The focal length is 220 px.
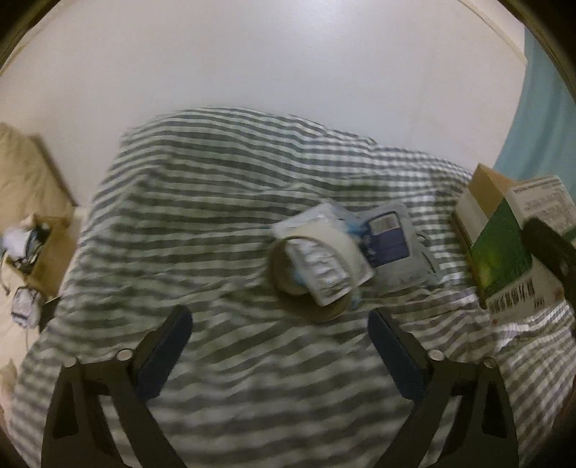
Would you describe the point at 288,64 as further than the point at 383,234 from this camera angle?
Yes

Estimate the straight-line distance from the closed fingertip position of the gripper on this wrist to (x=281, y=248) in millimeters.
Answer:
62

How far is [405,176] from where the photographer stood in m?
0.301

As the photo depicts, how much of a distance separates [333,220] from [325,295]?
0.287 ft

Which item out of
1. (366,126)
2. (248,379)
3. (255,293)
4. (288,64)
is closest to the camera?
(248,379)

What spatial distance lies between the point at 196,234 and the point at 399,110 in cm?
39.4

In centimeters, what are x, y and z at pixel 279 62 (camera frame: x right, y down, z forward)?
(-0.1, -28.5, 25.8)

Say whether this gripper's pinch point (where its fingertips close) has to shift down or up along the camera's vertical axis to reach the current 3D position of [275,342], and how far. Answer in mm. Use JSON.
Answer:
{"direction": "down", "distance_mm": 35}

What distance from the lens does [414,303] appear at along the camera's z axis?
0.640ft

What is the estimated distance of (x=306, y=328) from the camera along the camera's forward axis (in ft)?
0.526

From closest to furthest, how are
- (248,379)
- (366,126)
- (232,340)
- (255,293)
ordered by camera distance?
(248,379) → (232,340) → (255,293) → (366,126)

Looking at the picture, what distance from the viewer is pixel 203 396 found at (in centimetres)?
9.9

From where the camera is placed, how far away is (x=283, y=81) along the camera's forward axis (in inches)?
11.13

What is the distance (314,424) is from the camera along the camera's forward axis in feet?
0.334

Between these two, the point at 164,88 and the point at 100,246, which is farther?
the point at 164,88

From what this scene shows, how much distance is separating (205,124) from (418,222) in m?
0.329

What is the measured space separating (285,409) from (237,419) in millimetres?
31

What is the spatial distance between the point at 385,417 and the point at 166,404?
13.6cm

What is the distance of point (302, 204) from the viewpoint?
0.899 feet

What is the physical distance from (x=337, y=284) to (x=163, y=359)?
0.153 meters

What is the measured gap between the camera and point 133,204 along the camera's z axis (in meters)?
0.199

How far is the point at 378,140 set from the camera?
1.167ft

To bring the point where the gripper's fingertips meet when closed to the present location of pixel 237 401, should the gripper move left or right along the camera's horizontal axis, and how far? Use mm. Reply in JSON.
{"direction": "left", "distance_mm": 24}

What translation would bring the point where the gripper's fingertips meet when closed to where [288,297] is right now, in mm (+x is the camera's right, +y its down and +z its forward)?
(8, 10, 64)

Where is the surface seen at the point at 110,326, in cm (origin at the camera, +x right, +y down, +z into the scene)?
(-15.0, 7.1, 14.4)

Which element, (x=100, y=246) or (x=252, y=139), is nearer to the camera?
(x=100, y=246)

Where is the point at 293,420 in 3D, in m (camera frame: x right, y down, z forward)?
(0.008, 0.103, 0.101)
